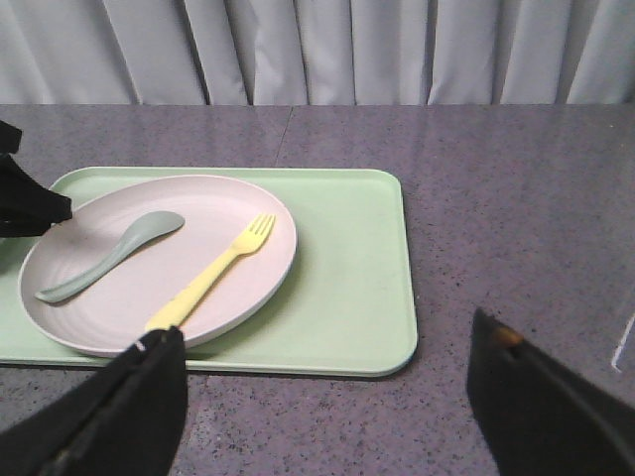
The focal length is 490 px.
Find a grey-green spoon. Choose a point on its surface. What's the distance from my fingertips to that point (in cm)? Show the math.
Where the fingertips would meet: at (326, 360), depth ≈ 11.7 cm
Grey-green spoon: at (149, 227), depth ≈ 46.0 cm
Forward = object depth − fingertip depth = 46.0 − 11.7 = 34.3 cm
Right of the fingertips ≈ -15.8 cm
Down from the fingertips ≈ -3.1 cm
Distance = √(forward² + right² + down²) = √(34.3² + (-15.8)² + (-3.1)²) = 37.9 cm
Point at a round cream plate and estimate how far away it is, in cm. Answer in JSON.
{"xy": [100, 321], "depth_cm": 39.0}
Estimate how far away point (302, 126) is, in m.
0.67
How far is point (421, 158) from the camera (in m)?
0.59
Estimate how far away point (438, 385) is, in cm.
33.6
